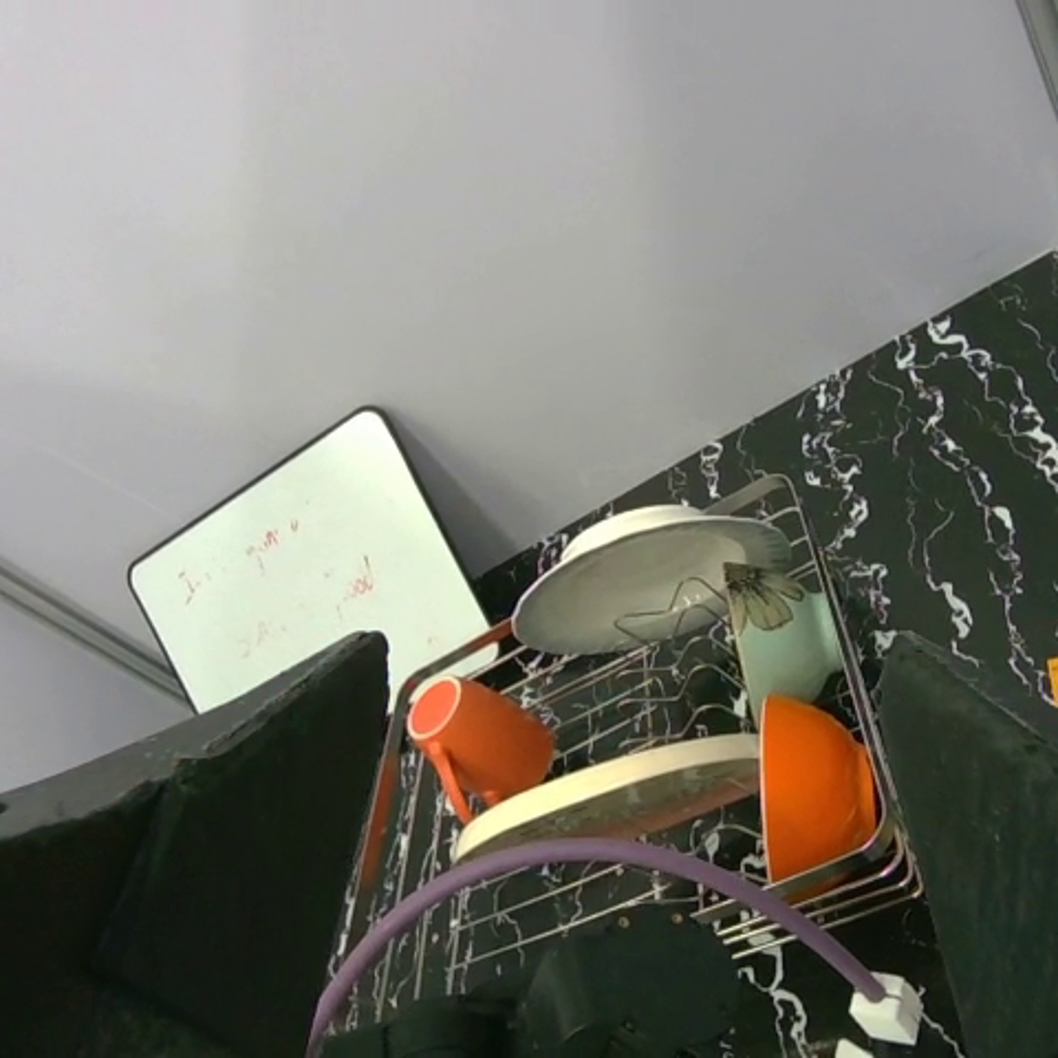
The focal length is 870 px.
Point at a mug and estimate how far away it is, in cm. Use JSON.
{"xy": [486, 739], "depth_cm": 68.8}
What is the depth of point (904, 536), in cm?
68.4
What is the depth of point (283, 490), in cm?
92.7
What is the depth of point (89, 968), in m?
0.069
